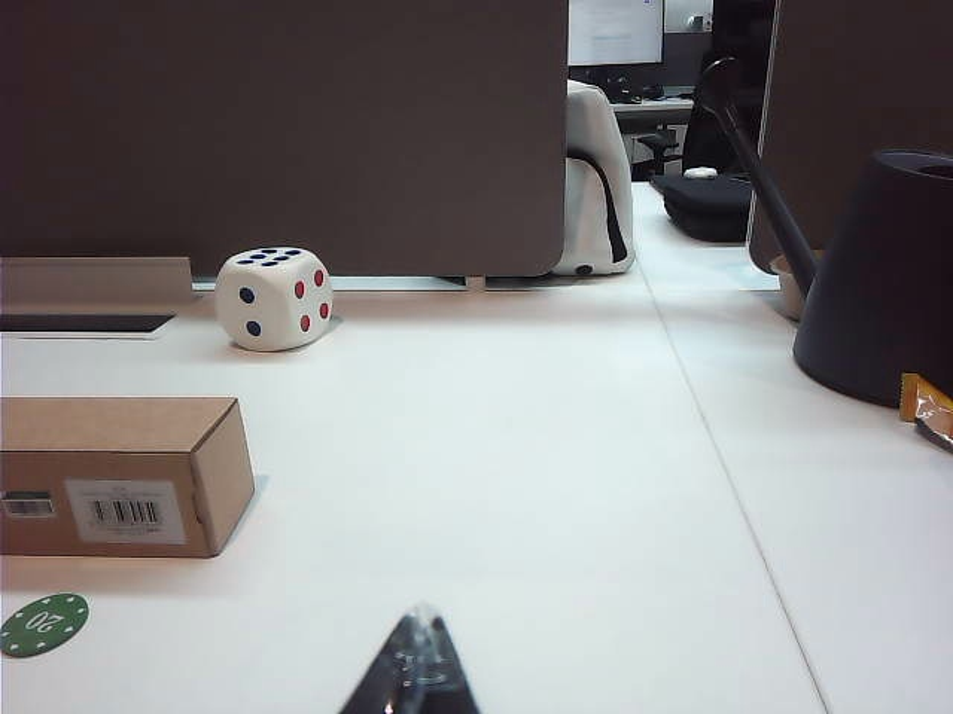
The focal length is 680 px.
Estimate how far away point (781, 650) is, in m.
0.302
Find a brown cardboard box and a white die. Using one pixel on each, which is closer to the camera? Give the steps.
Brown cardboard box: at (137, 476), depth ≈ 35.4 cm
White die: at (273, 290), depth ≈ 60.6 cm
Comparison: 35.4 < 60.6
Closer to the camera: brown cardboard box
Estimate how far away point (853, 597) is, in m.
0.329
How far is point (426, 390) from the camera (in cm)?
55.1
